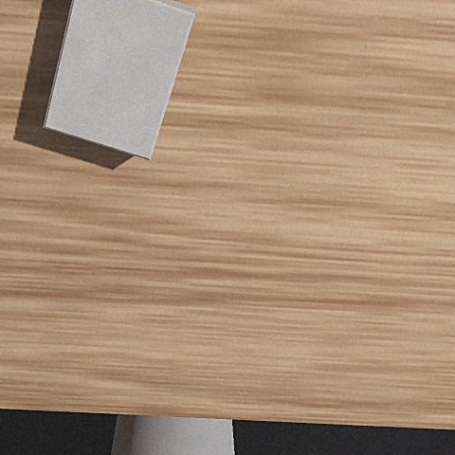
What's the left-right, up-down, front-back correction to get the jaws on the block seen at column 118, row 71 (inches)? No need to be exact.
1 in left, 1 in up and 8 in forward
How far apart sideways are the gripper tips and the spot at column 63, row 121, and in what direction (inches)? No need to be exact.
2 in left
Sideways distance, fingertips to the spot at column 19, row 304 (inches)? No need to be exact.
4 in left
How far ahead along the tool axis is the spot at column 63, row 121 from the TCP (inches)? No need to be exact.
8 in
Checking: how far is the spot at column 19, row 304 from my camera right now (inches)? No need to be exact.
14 in
